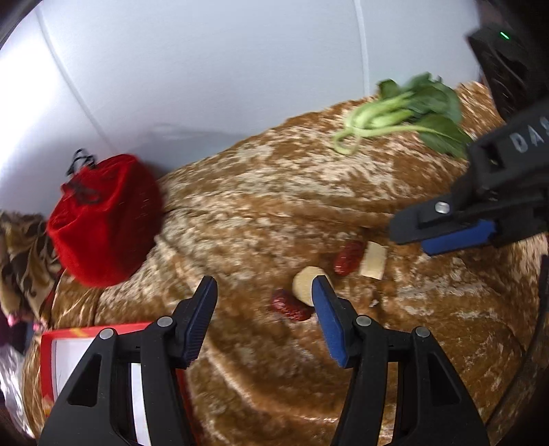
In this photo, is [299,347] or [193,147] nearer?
[299,347]

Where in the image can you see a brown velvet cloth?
[274, 191]

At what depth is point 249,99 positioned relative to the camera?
9.54 inches

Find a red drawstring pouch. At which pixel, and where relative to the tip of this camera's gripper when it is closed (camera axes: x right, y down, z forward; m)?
(102, 219), offset (-0.151, -0.040, 0.025)

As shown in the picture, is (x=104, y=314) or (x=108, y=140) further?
(x=108, y=140)

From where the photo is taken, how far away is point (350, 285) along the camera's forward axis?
0.485ft

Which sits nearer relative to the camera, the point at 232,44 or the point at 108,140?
the point at 232,44

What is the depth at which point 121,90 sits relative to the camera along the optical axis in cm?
17.7

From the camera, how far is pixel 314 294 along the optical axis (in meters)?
0.109

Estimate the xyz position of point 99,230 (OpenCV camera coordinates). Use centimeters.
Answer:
(-15.6, 0.5, 15.5)

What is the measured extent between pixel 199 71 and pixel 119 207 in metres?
0.180

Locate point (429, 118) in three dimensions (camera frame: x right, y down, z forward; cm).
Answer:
(19.8, -12.8, 17.1)

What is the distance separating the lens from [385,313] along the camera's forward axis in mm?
128

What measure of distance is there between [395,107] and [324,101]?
0.344 ft

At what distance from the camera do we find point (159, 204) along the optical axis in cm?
22.5

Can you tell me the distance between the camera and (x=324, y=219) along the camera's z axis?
0.167 m

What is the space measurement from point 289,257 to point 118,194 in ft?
0.564

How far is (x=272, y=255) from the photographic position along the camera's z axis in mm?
173

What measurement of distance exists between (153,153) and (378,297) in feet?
1.040
